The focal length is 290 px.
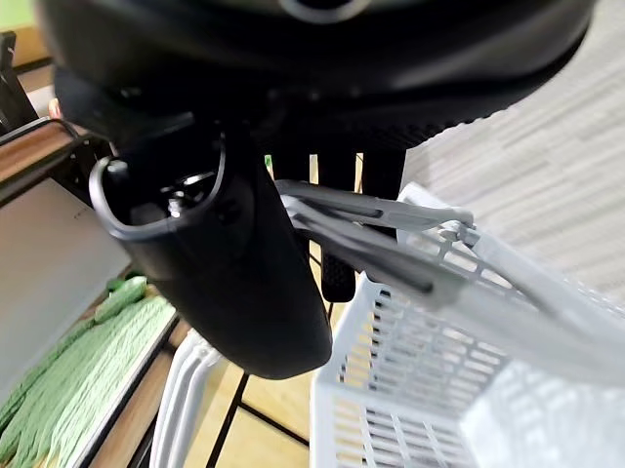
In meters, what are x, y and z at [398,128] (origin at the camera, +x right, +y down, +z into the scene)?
(0.019, -0.025, 0.065)

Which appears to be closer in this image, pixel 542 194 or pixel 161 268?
pixel 161 268

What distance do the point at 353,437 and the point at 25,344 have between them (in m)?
1.079

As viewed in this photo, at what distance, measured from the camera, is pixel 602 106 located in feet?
3.290

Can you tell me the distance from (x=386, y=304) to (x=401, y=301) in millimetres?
15

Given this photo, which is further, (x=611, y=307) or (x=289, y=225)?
(x=611, y=307)

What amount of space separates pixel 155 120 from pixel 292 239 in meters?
0.035

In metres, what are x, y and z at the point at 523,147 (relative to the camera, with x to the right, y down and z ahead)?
(0.858, -0.390, 1.195)

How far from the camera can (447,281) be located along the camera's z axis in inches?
3.31

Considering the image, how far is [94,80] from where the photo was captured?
0.168 ft

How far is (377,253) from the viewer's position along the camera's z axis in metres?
0.087

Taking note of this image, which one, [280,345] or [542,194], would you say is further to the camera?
[542,194]

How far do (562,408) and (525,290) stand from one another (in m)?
0.172

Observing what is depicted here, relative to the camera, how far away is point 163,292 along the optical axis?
6.3cm

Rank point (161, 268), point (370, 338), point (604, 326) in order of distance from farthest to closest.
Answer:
point (370, 338) > point (604, 326) > point (161, 268)

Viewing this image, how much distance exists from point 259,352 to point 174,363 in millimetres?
66

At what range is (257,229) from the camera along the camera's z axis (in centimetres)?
5.9

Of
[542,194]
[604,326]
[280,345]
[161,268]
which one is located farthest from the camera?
[542,194]

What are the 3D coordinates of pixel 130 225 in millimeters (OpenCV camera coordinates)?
(-35, -3, 56)

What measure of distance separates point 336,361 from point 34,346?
1.069 m

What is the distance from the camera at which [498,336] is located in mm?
87

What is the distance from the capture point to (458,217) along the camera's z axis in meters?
0.179

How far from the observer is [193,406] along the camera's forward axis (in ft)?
0.434
